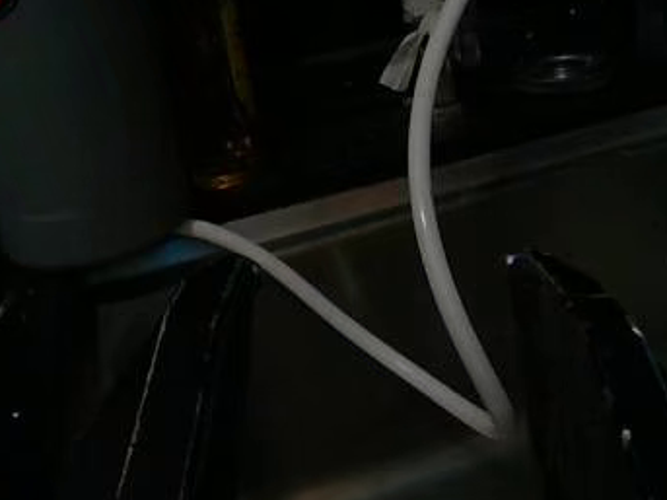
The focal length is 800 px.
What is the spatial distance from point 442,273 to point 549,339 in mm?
262

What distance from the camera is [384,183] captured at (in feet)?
1.590

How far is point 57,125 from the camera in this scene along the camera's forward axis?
0.384m

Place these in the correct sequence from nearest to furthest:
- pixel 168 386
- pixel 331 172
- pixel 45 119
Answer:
pixel 168 386 < pixel 45 119 < pixel 331 172

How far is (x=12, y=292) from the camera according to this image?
393 mm

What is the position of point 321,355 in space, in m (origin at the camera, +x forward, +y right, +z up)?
(0.468, -0.007, -0.061)

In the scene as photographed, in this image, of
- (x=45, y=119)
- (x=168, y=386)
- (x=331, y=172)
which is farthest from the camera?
(x=331, y=172)

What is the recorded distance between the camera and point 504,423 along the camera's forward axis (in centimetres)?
37.3

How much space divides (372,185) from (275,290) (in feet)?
0.293

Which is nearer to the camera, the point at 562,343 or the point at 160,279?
the point at 562,343

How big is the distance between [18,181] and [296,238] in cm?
15.6

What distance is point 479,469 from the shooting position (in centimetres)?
50.6

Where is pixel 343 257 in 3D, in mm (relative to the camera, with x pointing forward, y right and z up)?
(464, 5, -4)

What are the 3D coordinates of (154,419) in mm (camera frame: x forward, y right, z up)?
(73, -16, -15)

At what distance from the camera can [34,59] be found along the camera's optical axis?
36.8cm

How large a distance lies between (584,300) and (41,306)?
332mm

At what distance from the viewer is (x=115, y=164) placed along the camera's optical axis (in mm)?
403

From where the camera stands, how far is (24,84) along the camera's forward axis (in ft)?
1.224

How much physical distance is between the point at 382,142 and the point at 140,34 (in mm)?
190

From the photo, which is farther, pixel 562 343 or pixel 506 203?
pixel 506 203

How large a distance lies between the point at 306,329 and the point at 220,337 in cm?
37.9

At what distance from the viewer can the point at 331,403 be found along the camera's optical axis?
0.479 m

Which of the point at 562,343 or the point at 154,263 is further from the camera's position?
the point at 154,263
